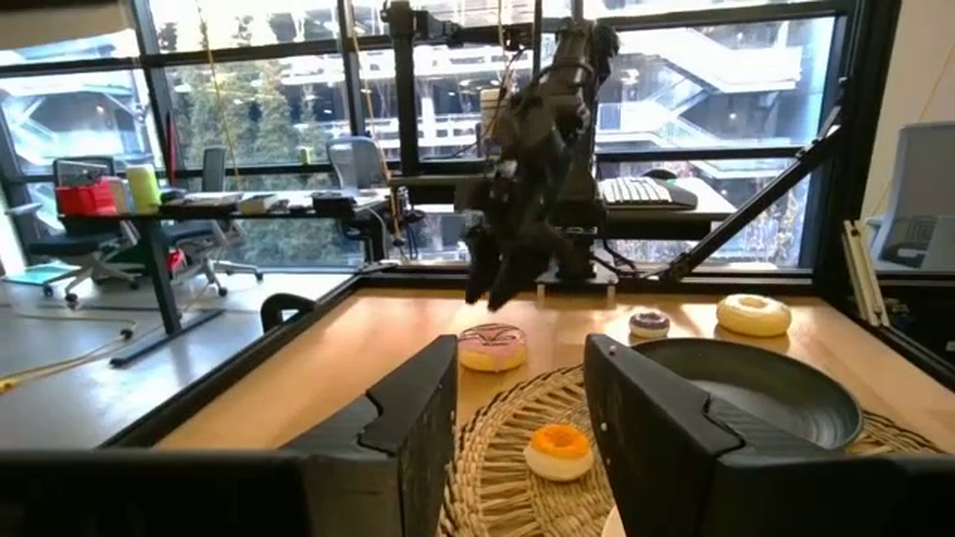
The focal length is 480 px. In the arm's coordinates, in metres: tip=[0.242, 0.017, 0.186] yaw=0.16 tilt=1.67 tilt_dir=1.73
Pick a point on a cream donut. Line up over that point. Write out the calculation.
Cream donut: at (493, 343)
Where the gripper would land: below the picture
Error right in the picture ≈ -0.002 m
Error up in the picture ≈ 0.400 m
Picture right, in the arm's axes = (cos(yaw), sin(yaw)) = (cos(0.16), sin(0.16)) = (0.987, 0.159)
Picture up, in the arm's axes = (-sin(yaw), cos(yaw)) = (-0.159, 0.987)
Move = error right × picture right + error up × picture up = -0.002 × (0.987, 0.159) + 0.400 × (-0.159, 0.987) = (-0.066, 0.394) m
Target = tip + move = (0.242, 0.017) + (-0.066, 0.394) = (0.176, 0.411) m
Length of the move = √((-0.066)² + 0.394²) = 0.399 m
Lined up before moving (within 0.02 m)? 0.399 ≥ 0.02, so no
